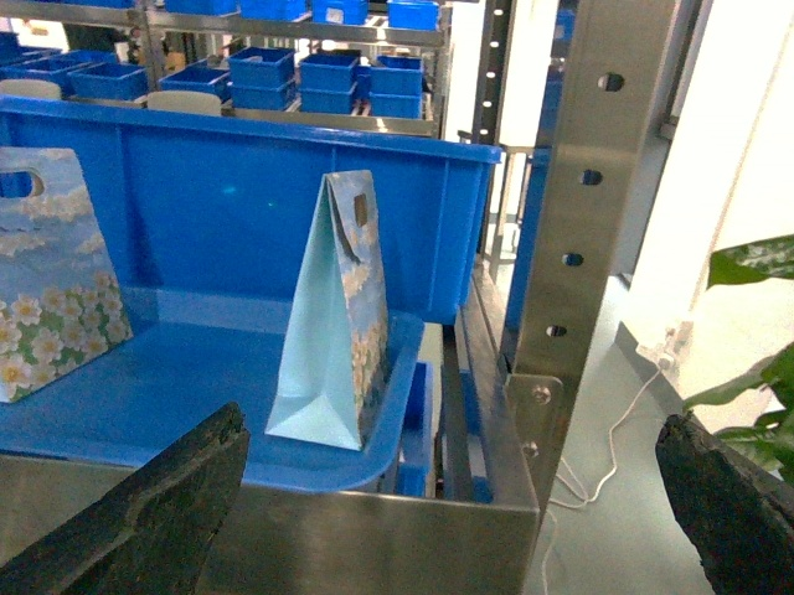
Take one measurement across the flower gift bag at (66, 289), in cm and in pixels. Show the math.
Actual span: about 16.6 cm
Opposite edges: (66, 149), (66, 373)
Span in the image = 373 - 149 = 224 px
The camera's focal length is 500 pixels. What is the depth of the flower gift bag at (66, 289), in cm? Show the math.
Distance from the camera = focal length * actual span / span in the image = 500 * 16.6 / 224 = 37.1 cm
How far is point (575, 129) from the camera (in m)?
0.27
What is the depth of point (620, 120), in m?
0.26
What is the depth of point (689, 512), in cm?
8.9
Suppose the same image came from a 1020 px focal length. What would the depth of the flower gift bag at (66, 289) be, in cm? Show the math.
Distance from the camera = focal length * actual span / span in the image = 1020 * 16.6 / 224 = 75.6 cm
